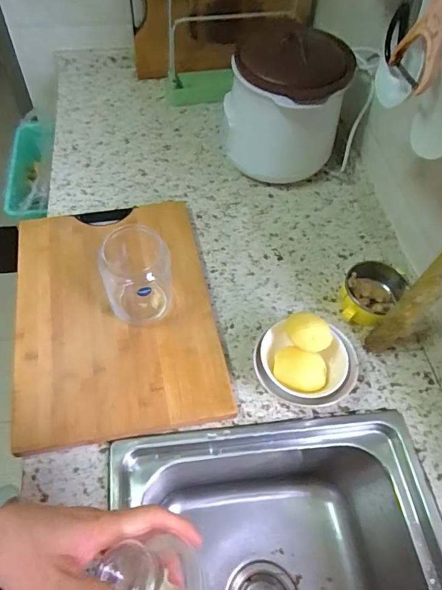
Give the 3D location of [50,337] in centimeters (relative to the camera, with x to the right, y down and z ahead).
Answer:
(-25.0, 6.3, 59.3)

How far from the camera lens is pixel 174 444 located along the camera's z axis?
548 millimetres

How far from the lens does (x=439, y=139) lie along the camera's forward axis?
0.438 m

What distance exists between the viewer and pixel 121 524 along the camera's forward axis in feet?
0.960

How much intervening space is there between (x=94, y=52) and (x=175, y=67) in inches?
7.54

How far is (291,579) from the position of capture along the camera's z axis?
65.4 cm

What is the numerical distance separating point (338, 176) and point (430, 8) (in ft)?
1.478

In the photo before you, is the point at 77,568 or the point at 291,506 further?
the point at 291,506

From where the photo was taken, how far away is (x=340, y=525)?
683 millimetres

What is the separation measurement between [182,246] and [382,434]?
40.4 cm

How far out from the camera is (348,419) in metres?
0.583

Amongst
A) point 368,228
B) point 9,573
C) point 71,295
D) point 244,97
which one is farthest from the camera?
point 368,228

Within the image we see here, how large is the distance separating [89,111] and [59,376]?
615mm

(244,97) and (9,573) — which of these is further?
(244,97)

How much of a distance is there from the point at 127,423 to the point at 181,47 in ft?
2.591

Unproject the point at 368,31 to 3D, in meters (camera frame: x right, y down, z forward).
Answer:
(0.247, -0.449, 0.756)

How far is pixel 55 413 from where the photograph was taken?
529 mm

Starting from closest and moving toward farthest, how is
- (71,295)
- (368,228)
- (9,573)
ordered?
(9,573), (71,295), (368,228)

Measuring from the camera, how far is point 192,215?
0.781 metres

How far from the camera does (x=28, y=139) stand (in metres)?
0.961

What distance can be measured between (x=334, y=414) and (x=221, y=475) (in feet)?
0.690

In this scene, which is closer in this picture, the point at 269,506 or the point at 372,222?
the point at 269,506

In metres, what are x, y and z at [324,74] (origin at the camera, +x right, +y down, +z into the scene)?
(0.160, -0.346, 0.689)
